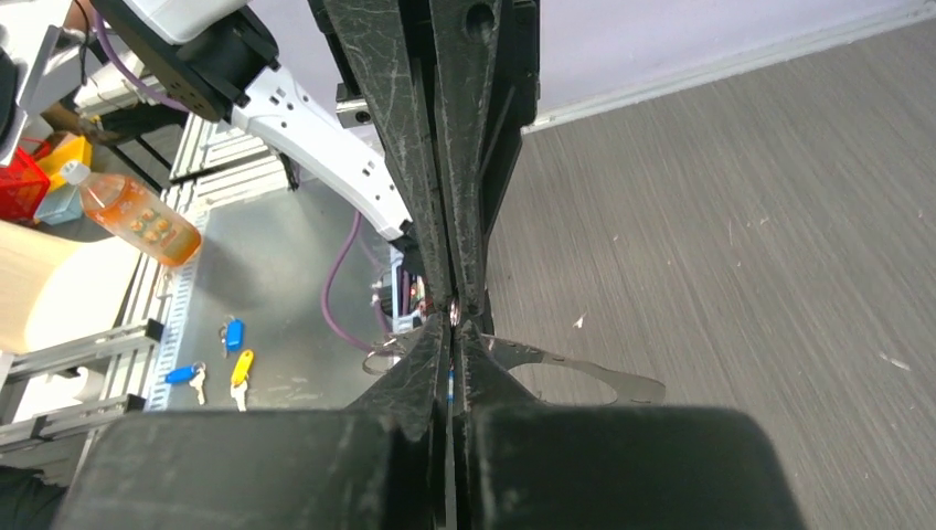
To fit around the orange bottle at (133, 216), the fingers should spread 0.081m.
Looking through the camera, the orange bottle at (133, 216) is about 0.674m away.
